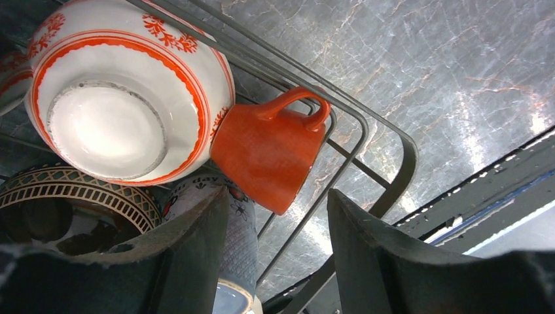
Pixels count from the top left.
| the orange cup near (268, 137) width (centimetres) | 5.6 |
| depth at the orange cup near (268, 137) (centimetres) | 15.6 |
